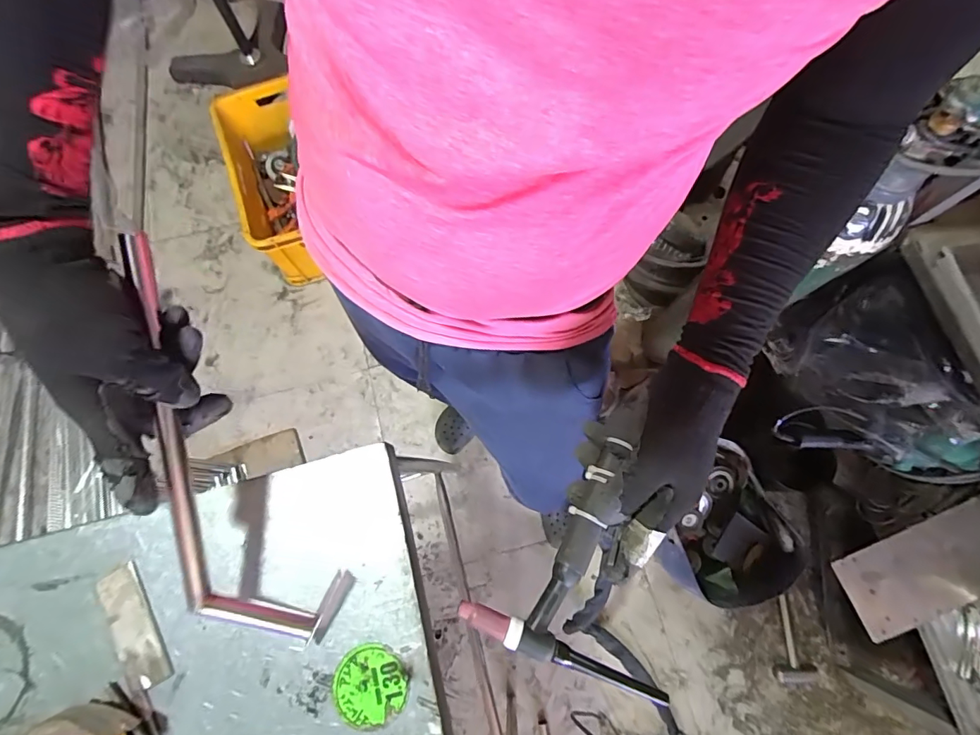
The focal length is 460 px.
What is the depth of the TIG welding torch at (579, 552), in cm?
38.1
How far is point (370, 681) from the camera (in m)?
0.409
